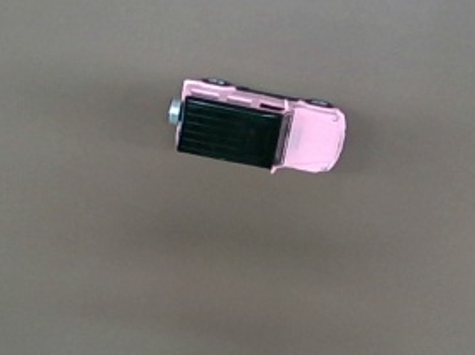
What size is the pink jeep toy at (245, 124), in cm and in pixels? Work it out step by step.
Physical span ≈ 12.9 cm
Edge pixels: (171, 109), (342, 144)
Span in pixels = sqrt((342 - 171)^2 + (144 - 109)^2) = 175 px
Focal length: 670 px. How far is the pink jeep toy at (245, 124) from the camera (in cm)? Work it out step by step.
Distance from the camera = focal length * physical span / span in pixels = 670 * 12.9 / 175 = 49.4 cm
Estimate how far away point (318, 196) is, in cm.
53.7
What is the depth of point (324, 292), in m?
0.566
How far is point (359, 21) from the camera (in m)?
0.489
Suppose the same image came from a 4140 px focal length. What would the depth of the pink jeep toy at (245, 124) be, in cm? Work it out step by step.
Distance from the camera = focal length * physical span / span in pixels = 4140 * 12.9 / 175 = 305.2 cm
